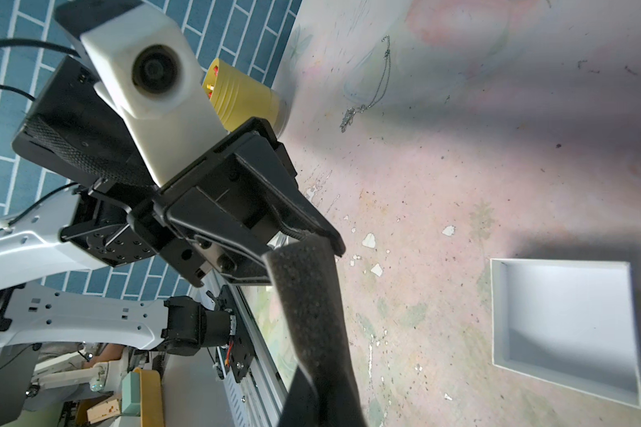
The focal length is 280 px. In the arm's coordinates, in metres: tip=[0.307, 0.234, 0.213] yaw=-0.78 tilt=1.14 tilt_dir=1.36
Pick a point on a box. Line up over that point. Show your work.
Box: pixel (566, 340)
Going straight down, the gripper lands at: (516, 346)
Offset right in the image: about 0.031 m
Offset up in the image: about 0.004 m
Image right, in the arm's axes = (cos(yaw), sin(yaw)) = (cos(-0.78), sin(-0.78)) = (0.711, -0.703)
Image up, in the arm's axes = (-sin(yaw), cos(yaw)) = (0.703, 0.711)
Move = offset right * image right + offset up * image up = 0.031 * (0.711, -0.703) + 0.004 * (0.703, 0.711) = (0.025, -0.019) m
Target = tip + move = (0.307, 0.234) + (0.025, -0.019) = (0.332, 0.215) m
Length of the move = sqrt(0.025^2 + (-0.019)^2) = 0.031 m
Lined up before moving (within 0.02 m)? 0.031 >= 0.02, so no
